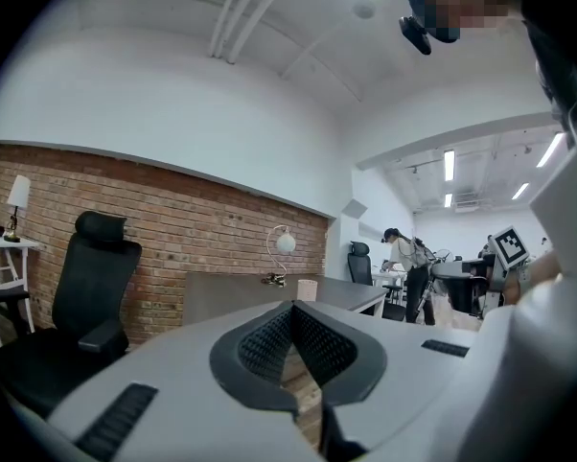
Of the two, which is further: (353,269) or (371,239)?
(371,239)

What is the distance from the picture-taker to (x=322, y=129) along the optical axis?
1.668 meters

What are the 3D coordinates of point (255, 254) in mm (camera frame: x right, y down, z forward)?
(-276, 197, 1185)

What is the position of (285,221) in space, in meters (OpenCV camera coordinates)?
(-0.033, -0.088, 1.389)

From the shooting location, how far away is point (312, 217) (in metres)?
1.615

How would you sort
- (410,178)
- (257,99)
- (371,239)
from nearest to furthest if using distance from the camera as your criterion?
1. (257,99)
2. (371,239)
3. (410,178)

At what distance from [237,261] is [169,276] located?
0.504 m

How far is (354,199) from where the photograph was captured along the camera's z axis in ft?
5.010

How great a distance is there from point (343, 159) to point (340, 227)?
911 mm

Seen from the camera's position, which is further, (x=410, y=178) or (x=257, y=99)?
(x=410, y=178)

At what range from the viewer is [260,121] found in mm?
1128

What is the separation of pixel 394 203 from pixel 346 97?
111.82 inches

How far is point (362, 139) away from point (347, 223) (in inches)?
45.64

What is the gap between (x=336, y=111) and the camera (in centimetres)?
184.6

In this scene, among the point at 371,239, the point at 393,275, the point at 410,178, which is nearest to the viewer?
the point at 393,275

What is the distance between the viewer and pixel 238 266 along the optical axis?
1090 millimetres

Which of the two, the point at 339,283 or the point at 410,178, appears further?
the point at 410,178

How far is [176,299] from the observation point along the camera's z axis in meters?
0.806

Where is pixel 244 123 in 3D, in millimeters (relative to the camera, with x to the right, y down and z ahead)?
(-377, -926, 1039)

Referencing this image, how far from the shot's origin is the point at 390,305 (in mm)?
1329

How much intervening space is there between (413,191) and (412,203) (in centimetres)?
105.6

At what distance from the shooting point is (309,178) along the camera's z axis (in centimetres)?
143.3

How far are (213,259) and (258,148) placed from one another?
0.967m
